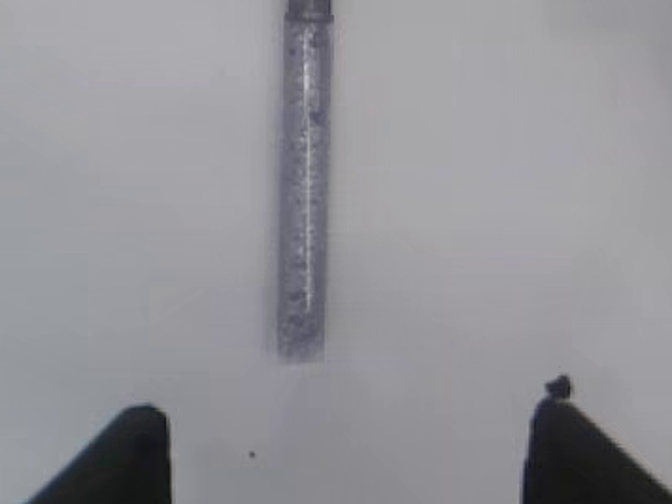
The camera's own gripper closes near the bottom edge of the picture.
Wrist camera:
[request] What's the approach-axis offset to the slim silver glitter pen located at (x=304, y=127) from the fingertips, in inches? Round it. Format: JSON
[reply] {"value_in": 6}
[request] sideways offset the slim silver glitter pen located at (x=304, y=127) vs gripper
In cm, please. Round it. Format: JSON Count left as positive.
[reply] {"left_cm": 1}
